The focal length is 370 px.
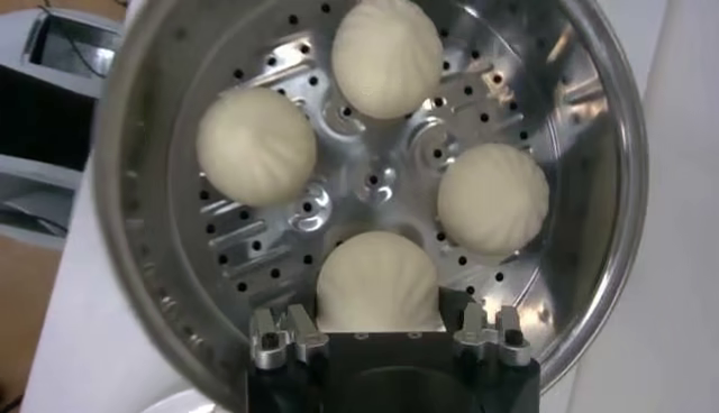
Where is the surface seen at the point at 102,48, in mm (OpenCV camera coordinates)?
(-639, -405, 901)

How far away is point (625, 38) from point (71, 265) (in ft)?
2.216

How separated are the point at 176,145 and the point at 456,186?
18.6 centimetres

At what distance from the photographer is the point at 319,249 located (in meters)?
0.264

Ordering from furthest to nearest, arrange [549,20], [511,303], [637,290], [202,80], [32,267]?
[32,267] > [637,290] > [511,303] > [202,80] > [549,20]

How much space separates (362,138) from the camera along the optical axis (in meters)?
0.264

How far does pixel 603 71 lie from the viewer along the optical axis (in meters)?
0.210

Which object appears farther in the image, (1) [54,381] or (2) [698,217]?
(2) [698,217]

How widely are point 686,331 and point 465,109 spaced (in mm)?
415

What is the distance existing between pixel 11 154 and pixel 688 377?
3.781 feet

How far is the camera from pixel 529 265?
273mm

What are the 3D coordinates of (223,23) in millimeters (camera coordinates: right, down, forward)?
(-91, -124, 240)

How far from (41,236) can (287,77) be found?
927 millimetres

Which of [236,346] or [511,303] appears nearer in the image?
[236,346]

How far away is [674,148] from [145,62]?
1.761 ft

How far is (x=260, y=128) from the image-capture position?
0.695ft

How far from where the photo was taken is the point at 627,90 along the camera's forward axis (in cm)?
20.7

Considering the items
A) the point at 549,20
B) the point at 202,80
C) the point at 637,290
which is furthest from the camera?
the point at 637,290

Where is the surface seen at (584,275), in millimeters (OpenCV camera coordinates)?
(133, 37, 220)

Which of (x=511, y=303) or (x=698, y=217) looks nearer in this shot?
(x=511, y=303)

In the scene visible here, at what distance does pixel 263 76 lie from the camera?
10.13 inches

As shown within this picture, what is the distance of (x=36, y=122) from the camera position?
71.1cm

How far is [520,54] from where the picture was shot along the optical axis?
0.255 m
